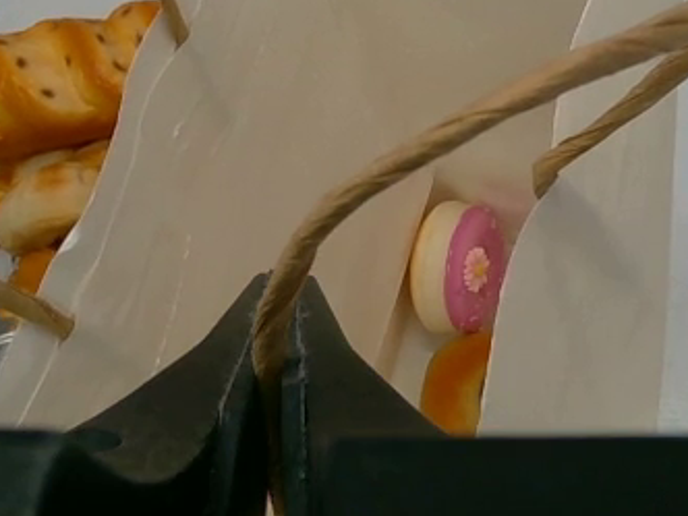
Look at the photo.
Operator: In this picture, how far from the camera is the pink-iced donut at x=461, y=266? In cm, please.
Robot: That's 39.6 cm.
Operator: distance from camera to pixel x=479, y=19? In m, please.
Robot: It's roughly 0.266 m from the lens.
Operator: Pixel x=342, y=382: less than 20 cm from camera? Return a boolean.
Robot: true
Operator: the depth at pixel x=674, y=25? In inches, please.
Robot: I'd say 3.4 in.
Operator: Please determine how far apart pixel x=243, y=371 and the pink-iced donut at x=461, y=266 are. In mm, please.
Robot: 306 mm or so.
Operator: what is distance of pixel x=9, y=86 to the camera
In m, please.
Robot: Depth: 0.487 m.
